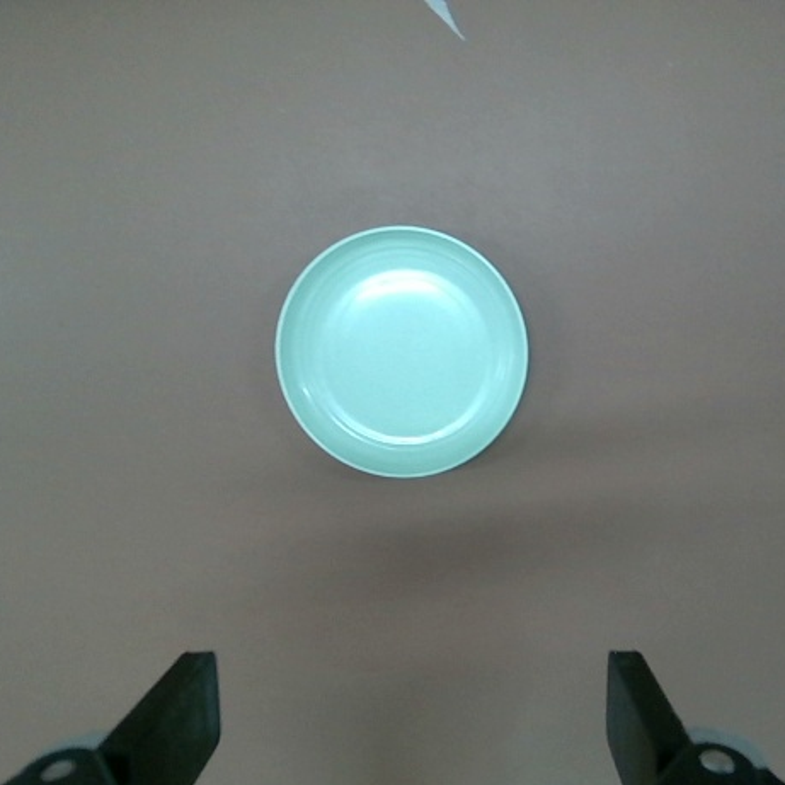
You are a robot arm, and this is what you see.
Q: Test item: indicate whether the blue plate at (401, 327) is located left or right of the gripper. Return JSON.
A: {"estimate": "left"}
Q: In the wrist camera's image, what's the vertical gap between the blue plate at (401, 327) and the gripper's pointing direction in mm? Return JSON. Use signs: + is up.
A: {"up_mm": 101}
